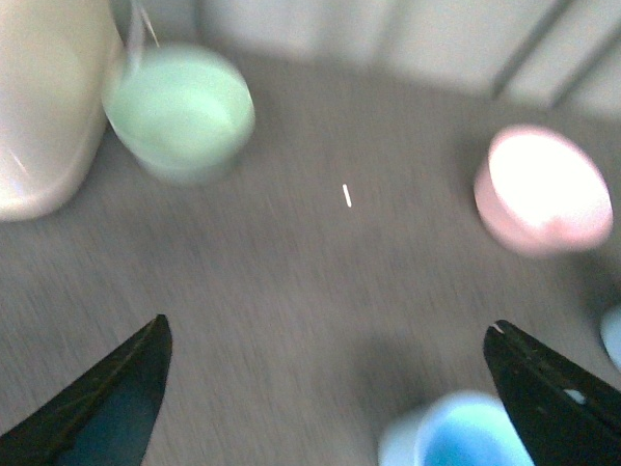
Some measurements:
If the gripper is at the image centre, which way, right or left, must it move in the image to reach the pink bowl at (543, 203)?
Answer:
right
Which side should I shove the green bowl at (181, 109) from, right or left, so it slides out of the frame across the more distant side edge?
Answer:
left
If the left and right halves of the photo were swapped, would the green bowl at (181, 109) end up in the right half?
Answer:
yes
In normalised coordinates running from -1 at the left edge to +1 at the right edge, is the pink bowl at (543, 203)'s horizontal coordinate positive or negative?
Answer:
positive
